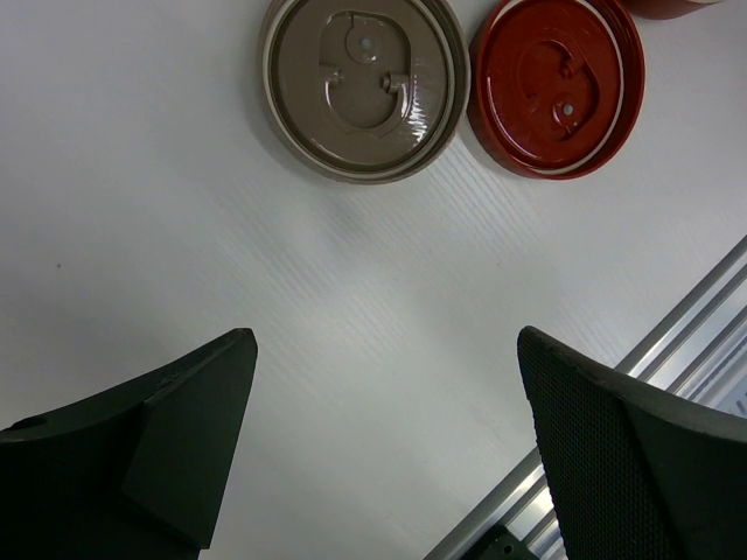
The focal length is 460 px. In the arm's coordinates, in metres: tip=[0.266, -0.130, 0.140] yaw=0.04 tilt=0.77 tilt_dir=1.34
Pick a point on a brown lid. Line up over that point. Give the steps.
Brown lid: at (367, 76)
Where the gripper would land: (330, 285)
Gap right in the picture ~ 0.022 m
Gap up in the picture ~ 0.117 m
Picture right, in the arm's axes = (cos(yaw), sin(yaw)) = (cos(0.04), sin(0.04)) = (0.999, 0.040)
Picture up, in the arm's axes = (-sin(yaw), cos(yaw)) = (-0.040, 0.999)
Move = gap right * picture right + gap up * picture up = 0.022 * (0.999, 0.040) + 0.117 * (-0.040, 0.999) = (0.017, 0.118) m
Goal = tip + move = (0.266, -0.130) + (0.017, 0.118) = (0.283, -0.012) m
Distance to move = sqrt(0.017**2 + 0.118**2) = 0.119 m
Lined up already (within 0.02 m)? 0.119 >= 0.02, so no
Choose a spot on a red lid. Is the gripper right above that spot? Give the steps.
Red lid: at (556, 63)
Where the gripper would land: (330, 285)
Gap right in the picture ~ 0.142 m
Gap up in the picture ~ 0.133 m
Picture right, in the arm's axes = (cos(yaw), sin(yaw)) = (cos(0.04), sin(0.04)) = (0.999, 0.040)
Picture up, in the arm's axes = (-sin(yaw), cos(yaw)) = (-0.040, 0.999)
Move = gap right * picture right + gap up * picture up = 0.142 * (0.999, 0.040) + 0.133 * (-0.040, 0.999) = (0.137, 0.139) m
Goal = tip + move = (0.266, -0.130) + (0.137, 0.139) = (0.403, 0.009) m
Distance to move = sqrt(0.137**2 + 0.139**2) = 0.195 m
Lined up (within 0.02 m)? 0.195 >= 0.02, so no
